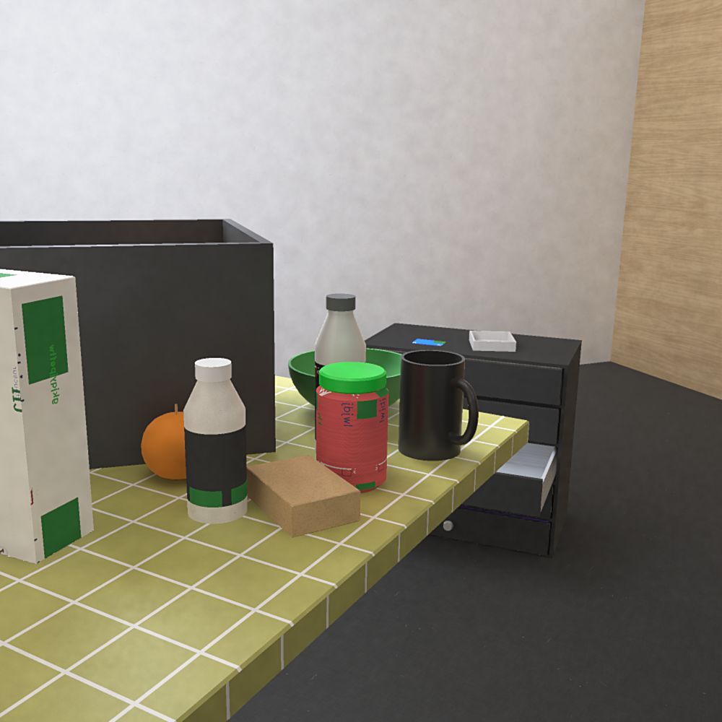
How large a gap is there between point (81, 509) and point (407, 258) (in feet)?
10.298

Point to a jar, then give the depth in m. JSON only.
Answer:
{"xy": [353, 422], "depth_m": 0.730}

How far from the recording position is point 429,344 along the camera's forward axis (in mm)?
2274

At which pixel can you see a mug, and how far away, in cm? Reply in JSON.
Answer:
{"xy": [434, 405], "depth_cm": 82.2}

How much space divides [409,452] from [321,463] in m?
0.130

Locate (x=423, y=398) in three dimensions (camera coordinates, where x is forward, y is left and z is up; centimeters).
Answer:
(82.2, -6.4, -3.8)

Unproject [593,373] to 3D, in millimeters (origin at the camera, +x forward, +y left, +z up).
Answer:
(4098, -1178, -64)

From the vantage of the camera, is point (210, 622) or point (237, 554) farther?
point (237, 554)

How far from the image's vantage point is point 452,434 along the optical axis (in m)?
0.832

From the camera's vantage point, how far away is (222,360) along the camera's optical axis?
0.686m

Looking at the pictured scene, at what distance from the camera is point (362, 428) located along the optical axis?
732mm

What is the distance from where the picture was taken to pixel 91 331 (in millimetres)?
769

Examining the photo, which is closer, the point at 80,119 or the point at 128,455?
the point at 128,455

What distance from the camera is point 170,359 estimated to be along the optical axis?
31.41 inches

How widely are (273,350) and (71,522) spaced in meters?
0.268

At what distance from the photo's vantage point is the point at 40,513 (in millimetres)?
613

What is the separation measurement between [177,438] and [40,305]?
0.673ft

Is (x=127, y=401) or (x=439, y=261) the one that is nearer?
(x=127, y=401)

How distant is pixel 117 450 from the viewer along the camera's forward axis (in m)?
0.804
